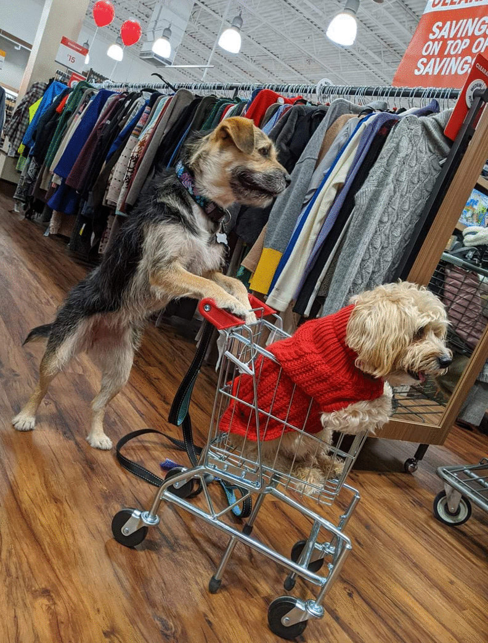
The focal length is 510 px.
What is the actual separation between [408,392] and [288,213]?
117cm

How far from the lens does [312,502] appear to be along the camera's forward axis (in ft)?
7.20

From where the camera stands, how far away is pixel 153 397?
9.02ft

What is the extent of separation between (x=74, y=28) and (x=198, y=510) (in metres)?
8.58

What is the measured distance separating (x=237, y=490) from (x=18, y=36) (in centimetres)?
1682

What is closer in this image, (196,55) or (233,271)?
(233,271)

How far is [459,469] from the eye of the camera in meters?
2.60

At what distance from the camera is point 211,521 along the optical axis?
144cm

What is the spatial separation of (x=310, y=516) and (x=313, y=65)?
1431 centimetres

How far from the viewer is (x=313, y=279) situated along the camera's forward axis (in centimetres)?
267

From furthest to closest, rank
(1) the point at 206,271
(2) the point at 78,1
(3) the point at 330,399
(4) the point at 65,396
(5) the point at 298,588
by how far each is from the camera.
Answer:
1. (2) the point at 78,1
2. (4) the point at 65,396
3. (1) the point at 206,271
4. (5) the point at 298,588
5. (3) the point at 330,399

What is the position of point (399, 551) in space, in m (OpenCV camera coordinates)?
(0.64, 0.95, 2.11)

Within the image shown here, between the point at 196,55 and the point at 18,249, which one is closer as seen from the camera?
the point at 18,249

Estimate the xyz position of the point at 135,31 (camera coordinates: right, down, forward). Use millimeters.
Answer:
(-1994, -5335, 9477)

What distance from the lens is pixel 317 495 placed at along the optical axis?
1.56m

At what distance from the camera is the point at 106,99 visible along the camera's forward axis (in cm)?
492

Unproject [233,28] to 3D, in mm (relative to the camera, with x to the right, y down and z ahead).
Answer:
(-181, -4908, 8625)

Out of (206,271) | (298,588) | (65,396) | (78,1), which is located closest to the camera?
(298,588)

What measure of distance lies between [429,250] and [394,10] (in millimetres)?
8965

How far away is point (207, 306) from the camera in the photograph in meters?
1.42

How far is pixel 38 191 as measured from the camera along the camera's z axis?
5809 millimetres

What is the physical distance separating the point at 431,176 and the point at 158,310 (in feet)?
5.02

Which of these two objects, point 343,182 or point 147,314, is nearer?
point 147,314
